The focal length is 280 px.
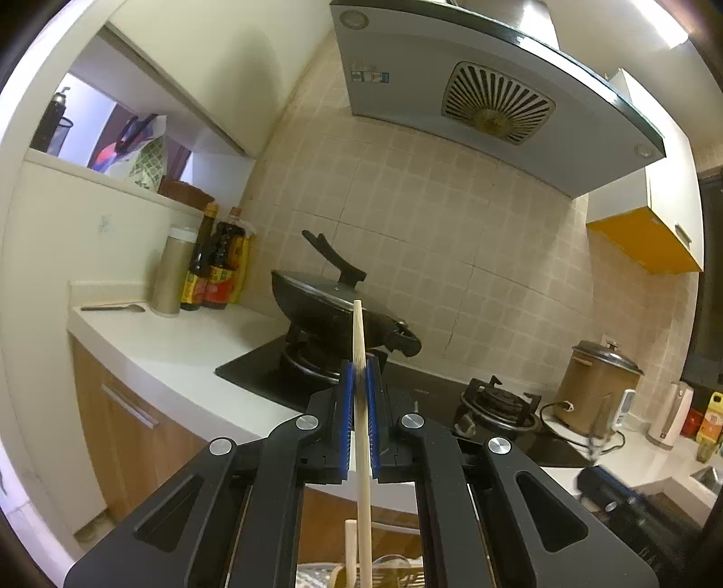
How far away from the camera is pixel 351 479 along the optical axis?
26.8 centimetres

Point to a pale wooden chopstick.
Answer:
[363,434]

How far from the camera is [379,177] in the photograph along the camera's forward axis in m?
0.841

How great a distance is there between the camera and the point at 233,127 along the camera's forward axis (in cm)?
65.0

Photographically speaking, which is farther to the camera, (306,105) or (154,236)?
(306,105)

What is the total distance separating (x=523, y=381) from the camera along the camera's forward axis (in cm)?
83.7

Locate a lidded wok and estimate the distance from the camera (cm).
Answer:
(334, 303), 44.8 cm

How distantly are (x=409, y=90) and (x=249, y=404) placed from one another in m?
0.875

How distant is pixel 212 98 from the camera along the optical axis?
1.640ft

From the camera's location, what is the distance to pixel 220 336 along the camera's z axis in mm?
531

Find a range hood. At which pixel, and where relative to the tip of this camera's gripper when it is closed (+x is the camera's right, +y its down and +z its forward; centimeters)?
(474,99), offset (31.4, -58.8, 44.7)

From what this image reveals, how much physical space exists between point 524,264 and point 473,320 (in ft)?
0.876

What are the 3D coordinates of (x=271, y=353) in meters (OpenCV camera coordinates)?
(-0.180, 0.110, 0.534)

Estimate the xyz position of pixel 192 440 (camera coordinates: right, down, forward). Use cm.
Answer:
(-23.8, 19.8, 30.1)

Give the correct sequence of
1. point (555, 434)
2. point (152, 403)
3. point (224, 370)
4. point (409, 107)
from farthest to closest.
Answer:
point (409, 107) → point (555, 434) → point (224, 370) → point (152, 403)

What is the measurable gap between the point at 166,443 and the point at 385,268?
28.92 inches

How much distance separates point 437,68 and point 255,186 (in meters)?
0.698

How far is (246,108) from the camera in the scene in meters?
0.650

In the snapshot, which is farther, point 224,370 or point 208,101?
point 208,101

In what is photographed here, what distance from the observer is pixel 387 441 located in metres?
0.075
